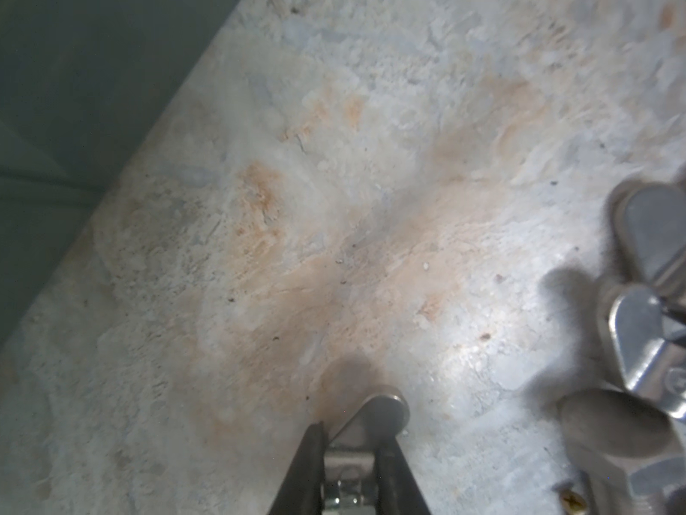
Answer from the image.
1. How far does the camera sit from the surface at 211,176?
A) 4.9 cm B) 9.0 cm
B
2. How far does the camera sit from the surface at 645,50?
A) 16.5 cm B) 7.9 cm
B
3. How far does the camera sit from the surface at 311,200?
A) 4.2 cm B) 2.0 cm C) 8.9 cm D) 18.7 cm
C
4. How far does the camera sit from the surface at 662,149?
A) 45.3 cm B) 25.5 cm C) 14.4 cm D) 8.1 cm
D
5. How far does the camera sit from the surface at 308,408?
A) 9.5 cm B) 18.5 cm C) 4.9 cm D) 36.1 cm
A
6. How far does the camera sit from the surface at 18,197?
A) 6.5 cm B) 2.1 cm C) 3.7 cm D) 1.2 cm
A
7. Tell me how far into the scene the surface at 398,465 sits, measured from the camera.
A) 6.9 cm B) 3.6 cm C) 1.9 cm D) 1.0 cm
A
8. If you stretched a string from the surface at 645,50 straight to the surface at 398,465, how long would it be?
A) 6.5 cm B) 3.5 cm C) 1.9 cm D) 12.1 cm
D
